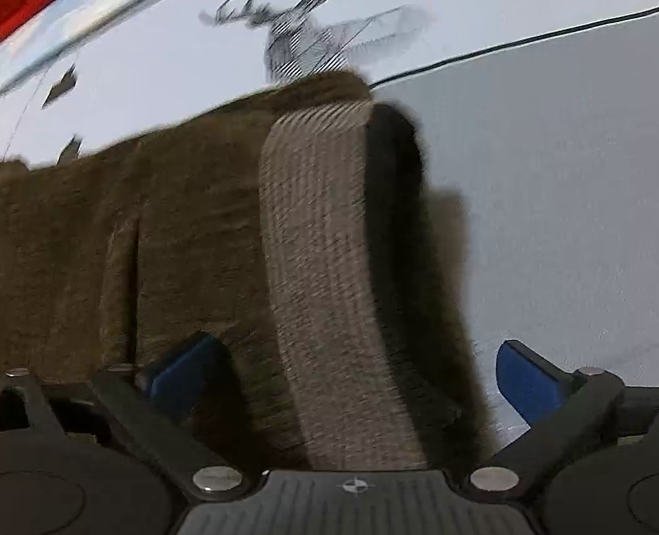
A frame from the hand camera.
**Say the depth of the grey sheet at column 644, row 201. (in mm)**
187

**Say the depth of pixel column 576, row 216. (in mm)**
198

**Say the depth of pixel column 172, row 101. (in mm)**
353

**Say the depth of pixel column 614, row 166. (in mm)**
201

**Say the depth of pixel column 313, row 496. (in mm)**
57

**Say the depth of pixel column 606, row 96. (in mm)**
219

